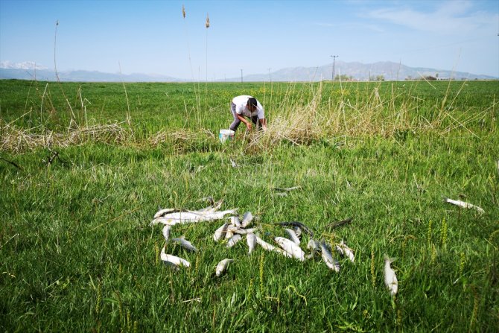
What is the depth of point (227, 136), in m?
5.88
